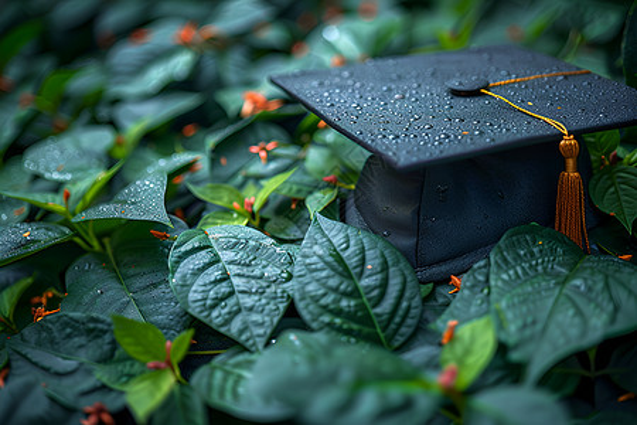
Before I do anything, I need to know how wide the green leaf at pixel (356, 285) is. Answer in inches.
2.9

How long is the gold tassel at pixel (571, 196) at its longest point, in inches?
3.1

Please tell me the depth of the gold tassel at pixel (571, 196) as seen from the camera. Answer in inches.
18.4

